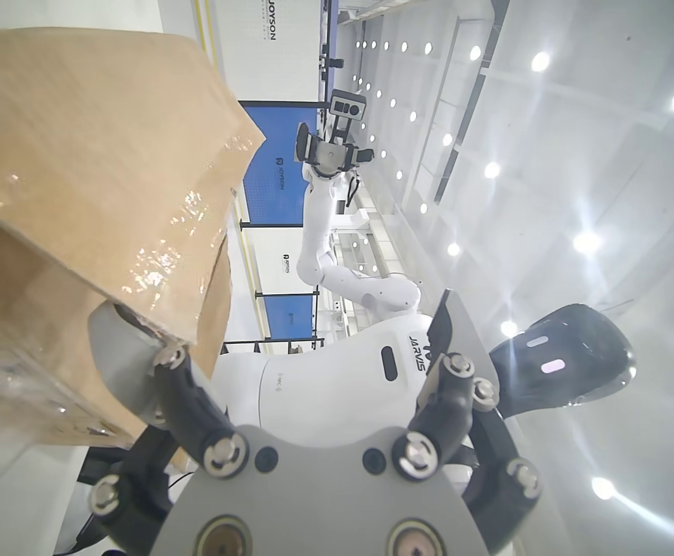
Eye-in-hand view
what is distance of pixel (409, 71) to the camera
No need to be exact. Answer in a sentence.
In this image, the depth of pixel (409, 71) is roughly 5.40m.
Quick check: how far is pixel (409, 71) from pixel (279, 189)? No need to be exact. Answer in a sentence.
Going straight from pixel (409, 71) to pixel (279, 189) covers 4.85m.
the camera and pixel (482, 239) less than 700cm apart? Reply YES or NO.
YES.
